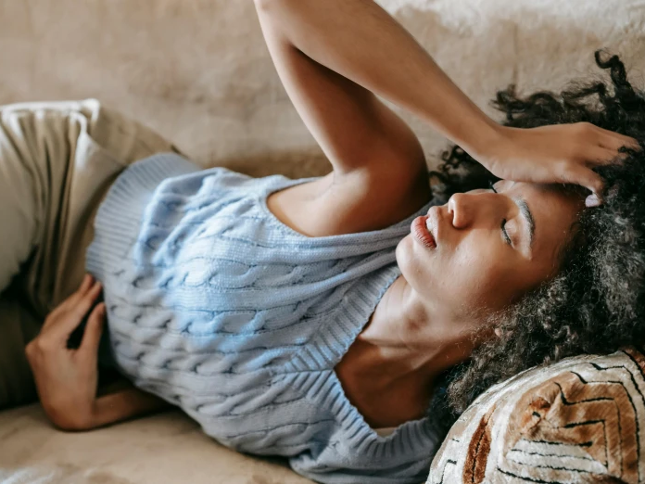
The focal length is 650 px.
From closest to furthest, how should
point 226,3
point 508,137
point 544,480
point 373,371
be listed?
point 544,480, point 508,137, point 373,371, point 226,3

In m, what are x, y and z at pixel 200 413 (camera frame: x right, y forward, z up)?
(-0.22, 1.15, -0.30)

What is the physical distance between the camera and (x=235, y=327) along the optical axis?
1091 mm

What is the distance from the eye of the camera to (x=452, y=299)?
0.91 meters

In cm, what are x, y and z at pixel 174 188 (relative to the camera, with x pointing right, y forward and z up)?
(-29, 125, 10)

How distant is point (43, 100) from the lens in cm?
149

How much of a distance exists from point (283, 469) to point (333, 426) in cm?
13

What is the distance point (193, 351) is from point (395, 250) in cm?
39

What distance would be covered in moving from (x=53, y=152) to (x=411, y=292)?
75 cm

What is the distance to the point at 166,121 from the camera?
4.85ft

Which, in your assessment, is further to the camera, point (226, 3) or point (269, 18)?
point (226, 3)

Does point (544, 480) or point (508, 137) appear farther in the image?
point (508, 137)

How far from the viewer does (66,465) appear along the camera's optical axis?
3.38 ft

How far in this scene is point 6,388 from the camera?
1254 millimetres

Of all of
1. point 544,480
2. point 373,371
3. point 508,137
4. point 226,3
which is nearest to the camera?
point 544,480

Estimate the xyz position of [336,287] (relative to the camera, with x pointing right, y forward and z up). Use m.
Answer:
(0.02, 1.08, -0.08)

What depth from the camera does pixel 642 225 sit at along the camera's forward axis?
795 millimetres

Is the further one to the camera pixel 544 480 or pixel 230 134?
pixel 230 134

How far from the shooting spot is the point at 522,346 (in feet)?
2.95

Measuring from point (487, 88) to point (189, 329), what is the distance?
71 centimetres

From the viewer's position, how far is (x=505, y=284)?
0.89 metres

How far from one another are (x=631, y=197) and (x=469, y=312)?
258 mm

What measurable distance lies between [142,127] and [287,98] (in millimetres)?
319
